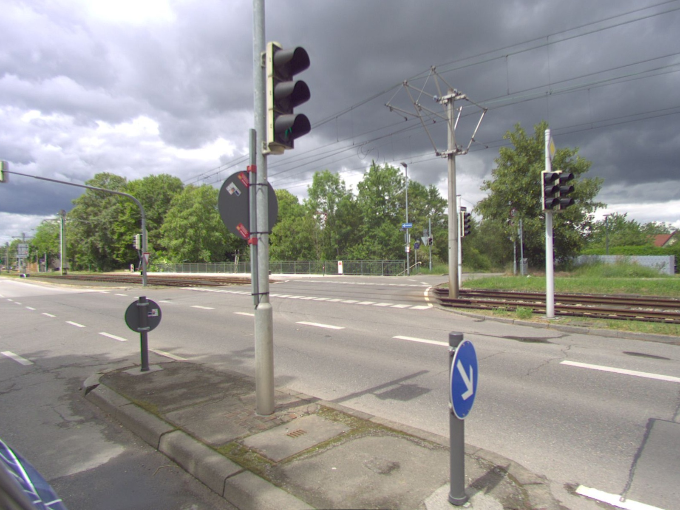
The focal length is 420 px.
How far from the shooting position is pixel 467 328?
9.38 meters

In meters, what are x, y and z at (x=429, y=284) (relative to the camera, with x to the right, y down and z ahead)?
(5.19, 1.66, 24.31)

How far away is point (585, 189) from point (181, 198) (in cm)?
5535

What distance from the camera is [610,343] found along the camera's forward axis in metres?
7.46

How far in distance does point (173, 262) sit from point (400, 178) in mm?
39181

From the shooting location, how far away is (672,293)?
14.3 meters

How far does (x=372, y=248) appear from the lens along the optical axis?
37.2m

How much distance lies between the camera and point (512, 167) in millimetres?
27159

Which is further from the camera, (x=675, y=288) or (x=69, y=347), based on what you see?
(x=675, y=288)

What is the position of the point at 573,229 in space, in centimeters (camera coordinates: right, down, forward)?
(1518, -161, 2693)

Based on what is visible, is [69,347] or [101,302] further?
[101,302]

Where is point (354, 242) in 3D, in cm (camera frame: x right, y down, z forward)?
(150, -125, 4290)

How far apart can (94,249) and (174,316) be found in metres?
71.9

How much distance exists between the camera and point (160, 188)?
79.5 m

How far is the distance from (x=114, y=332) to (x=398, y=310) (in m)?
7.61

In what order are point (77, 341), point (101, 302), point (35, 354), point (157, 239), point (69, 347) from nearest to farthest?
point (35, 354)
point (69, 347)
point (77, 341)
point (101, 302)
point (157, 239)

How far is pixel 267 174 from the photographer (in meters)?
3.76

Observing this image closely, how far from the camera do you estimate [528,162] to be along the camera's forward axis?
89.8 ft

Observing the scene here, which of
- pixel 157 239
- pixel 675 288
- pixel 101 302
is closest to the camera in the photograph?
pixel 675 288

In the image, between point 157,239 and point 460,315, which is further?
point 157,239

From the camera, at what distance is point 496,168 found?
94.3ft

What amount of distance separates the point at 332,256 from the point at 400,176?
39.5ft

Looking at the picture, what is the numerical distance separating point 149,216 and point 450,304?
2878 inches
